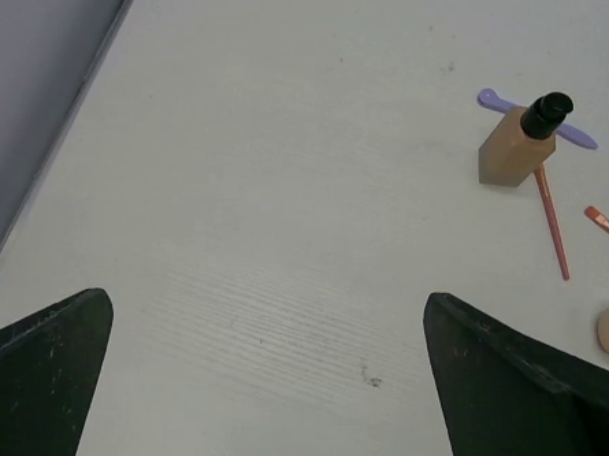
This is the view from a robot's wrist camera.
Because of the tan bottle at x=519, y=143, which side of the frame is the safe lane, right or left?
left
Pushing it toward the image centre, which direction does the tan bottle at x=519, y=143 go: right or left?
left
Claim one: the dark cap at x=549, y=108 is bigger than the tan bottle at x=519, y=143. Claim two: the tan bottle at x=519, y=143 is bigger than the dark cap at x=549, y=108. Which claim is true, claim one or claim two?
claim two
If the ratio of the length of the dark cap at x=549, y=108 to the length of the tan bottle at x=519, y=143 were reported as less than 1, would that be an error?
no
